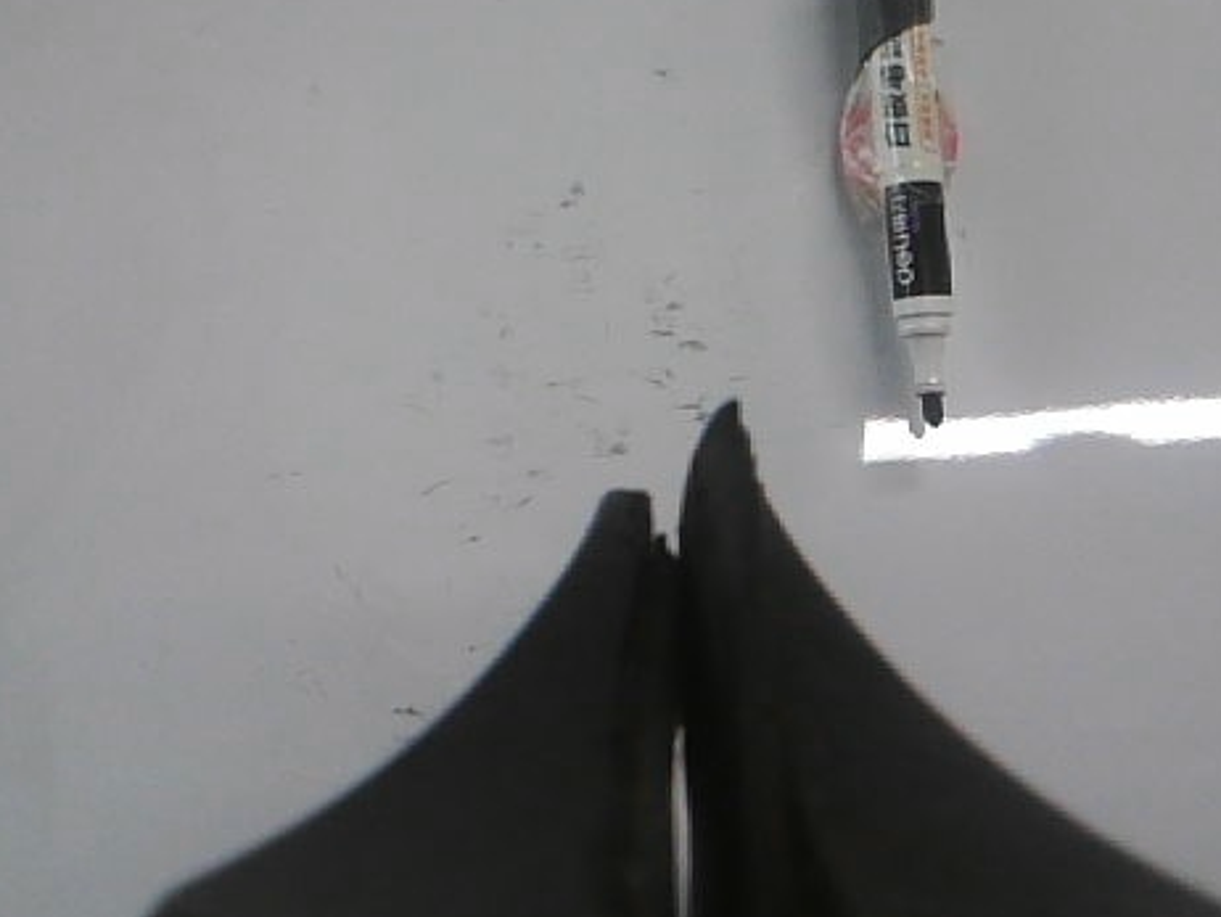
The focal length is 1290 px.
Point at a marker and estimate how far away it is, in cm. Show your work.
Location: (907, 146)
Endpoints: (843, 154), (956, 142)
Apparent size = √((956 − 843)² + (154 − 142)²) = 114 px
Actual size ≈ 2.8 cm
Depth = focal length × actual size / apparent size = 1290 × 2.8 / 114 = 31.7 cm
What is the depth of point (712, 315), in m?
0.333
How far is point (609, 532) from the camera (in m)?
0.116
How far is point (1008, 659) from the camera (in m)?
0.315
